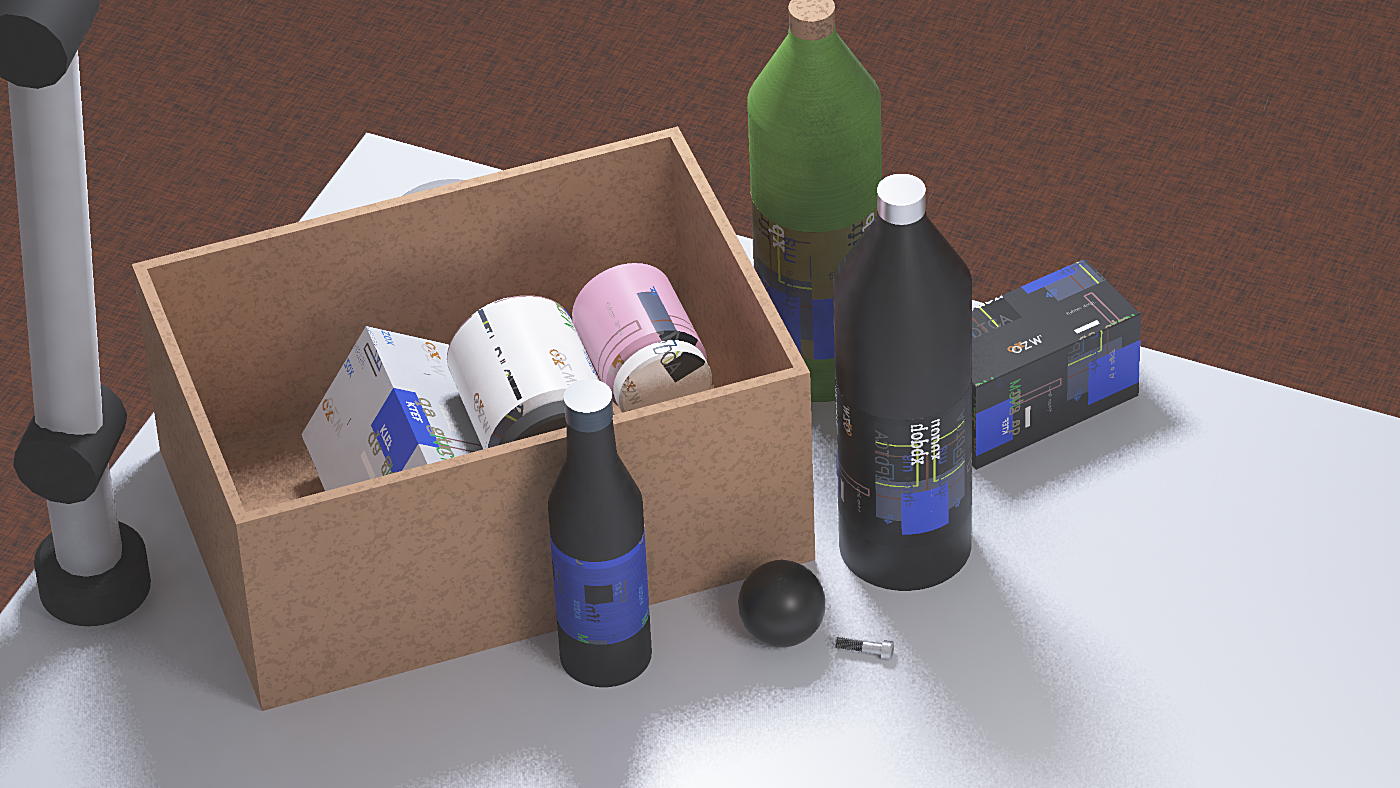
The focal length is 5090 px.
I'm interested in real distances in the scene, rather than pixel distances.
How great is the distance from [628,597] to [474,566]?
10.3 centimetres

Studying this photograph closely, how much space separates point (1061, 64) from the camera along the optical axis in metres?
4.795

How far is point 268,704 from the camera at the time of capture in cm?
328.4

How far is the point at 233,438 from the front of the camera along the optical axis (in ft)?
11.377

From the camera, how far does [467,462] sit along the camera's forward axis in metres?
3.202

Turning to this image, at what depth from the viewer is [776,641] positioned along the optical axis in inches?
129.33

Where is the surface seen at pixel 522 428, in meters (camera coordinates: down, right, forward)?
(0.022, -0.113, 3.253)

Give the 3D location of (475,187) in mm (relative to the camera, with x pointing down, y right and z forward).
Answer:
(-138, -150, 3395)

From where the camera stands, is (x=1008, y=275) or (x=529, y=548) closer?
(x=529, y=548)

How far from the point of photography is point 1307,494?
133.68 inches

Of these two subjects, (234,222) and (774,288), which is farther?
(234,222)

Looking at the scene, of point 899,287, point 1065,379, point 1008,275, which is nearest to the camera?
point 899,287

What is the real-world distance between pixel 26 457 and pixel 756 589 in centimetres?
47.5

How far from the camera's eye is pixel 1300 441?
135.14 inches

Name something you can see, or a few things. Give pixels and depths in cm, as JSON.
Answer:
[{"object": "bolt", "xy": [867, 646], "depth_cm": 329.5}, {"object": "jar", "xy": [640, 337], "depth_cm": 327.7}]

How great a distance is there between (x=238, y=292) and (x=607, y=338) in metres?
0.266

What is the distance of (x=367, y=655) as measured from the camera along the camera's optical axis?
10.776 ft

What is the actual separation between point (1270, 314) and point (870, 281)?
140.8 cm
